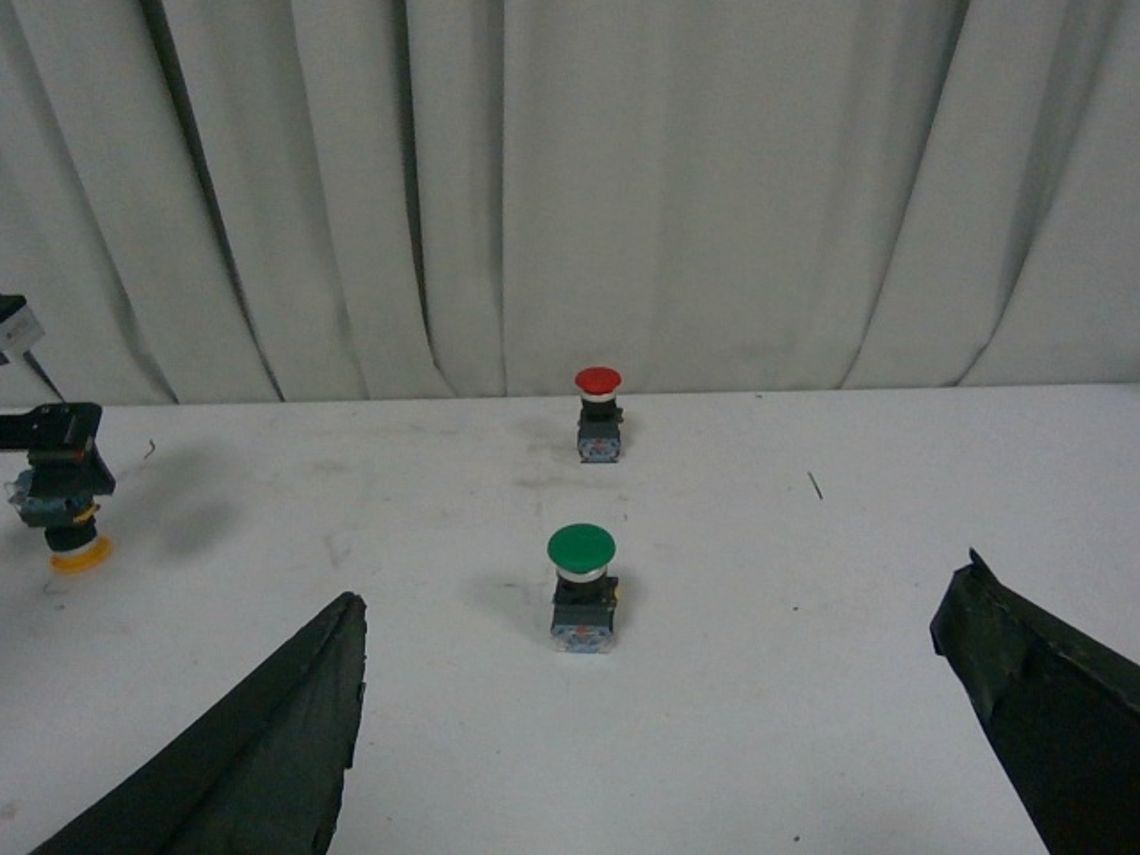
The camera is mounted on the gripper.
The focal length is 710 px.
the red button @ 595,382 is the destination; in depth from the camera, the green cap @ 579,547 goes farther
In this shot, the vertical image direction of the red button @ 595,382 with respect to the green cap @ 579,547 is up.
